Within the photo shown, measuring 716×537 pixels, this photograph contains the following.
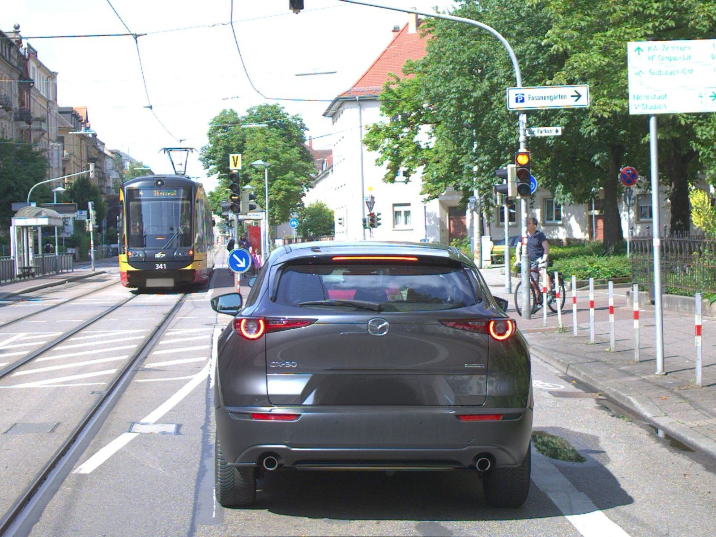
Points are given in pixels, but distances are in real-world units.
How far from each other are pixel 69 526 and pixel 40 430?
4.36m

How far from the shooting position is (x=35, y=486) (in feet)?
31.4

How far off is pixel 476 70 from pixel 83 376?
110ft

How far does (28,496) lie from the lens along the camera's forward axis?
9132 millimetres

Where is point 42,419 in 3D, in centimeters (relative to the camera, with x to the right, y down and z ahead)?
(-266, 127, 1293)

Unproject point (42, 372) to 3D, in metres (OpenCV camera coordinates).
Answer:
(-3.67, 1.21, 17.79)

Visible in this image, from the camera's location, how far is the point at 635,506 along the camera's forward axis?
927 cm

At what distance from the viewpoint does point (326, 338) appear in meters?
8.06

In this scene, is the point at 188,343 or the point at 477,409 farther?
the point at 188,343

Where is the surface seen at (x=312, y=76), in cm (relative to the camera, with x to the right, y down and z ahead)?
(-186, -779, 6245)

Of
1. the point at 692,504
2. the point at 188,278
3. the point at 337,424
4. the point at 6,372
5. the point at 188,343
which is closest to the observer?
the point at 337,424

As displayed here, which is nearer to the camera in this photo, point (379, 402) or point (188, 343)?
point (379, 402)

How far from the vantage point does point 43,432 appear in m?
12.2

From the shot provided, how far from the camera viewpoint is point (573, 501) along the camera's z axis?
30.7 feet

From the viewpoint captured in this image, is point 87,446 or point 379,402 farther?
point 87,446

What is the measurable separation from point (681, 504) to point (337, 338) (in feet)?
8.45

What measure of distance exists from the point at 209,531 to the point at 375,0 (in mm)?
20796

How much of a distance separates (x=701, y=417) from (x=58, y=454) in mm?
5818

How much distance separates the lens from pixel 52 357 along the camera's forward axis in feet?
65.2

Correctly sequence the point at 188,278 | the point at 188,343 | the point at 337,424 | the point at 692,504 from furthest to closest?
1. the point at 188,278
2. the point at 188,343
3. the point at 692,504
4. the point at 337,424

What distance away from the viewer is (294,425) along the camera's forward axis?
8.06 m

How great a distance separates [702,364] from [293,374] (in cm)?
1034

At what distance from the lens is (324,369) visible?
809cm
